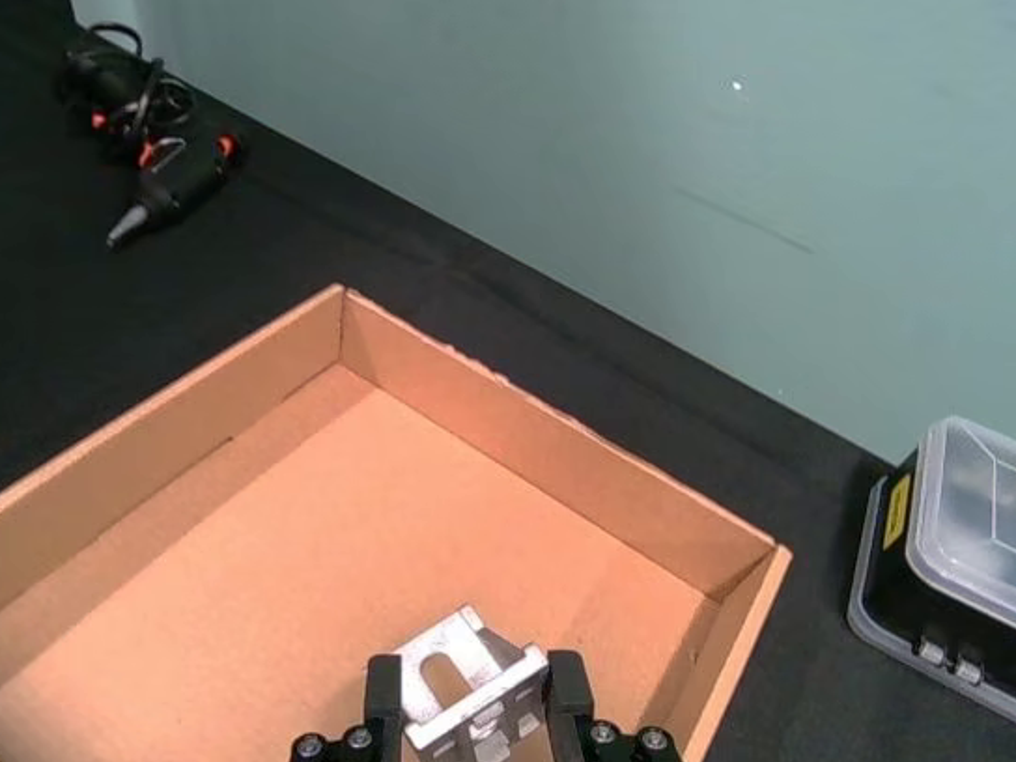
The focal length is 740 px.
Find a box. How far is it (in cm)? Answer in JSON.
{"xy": [932, 600], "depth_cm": 25.0}
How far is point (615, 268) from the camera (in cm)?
68.7
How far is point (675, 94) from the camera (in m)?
0.570
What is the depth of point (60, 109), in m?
0.449
